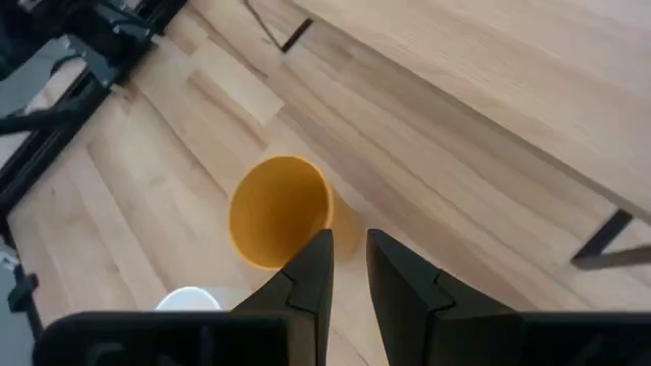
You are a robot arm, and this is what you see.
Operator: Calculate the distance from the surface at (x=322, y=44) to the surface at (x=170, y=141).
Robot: 25.6 cm.
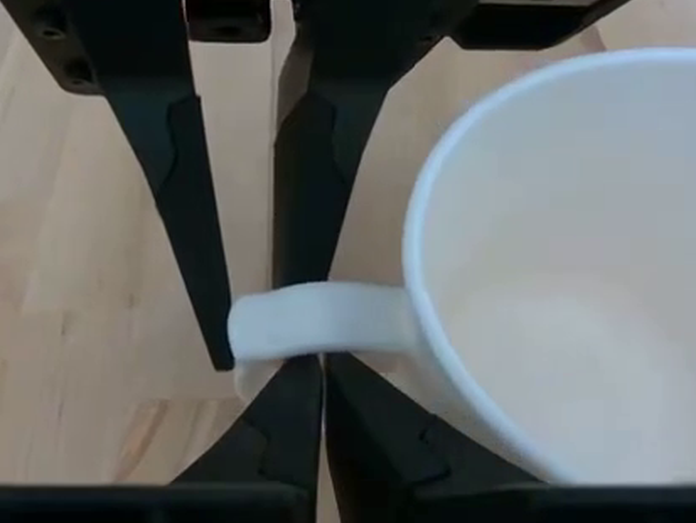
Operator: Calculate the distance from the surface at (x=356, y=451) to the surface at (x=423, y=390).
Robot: 2.1 cm.
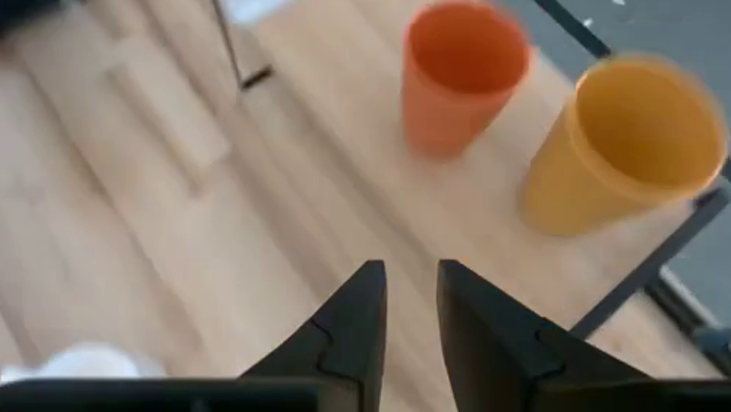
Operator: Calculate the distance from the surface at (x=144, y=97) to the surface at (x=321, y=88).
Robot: 27.4 cm.
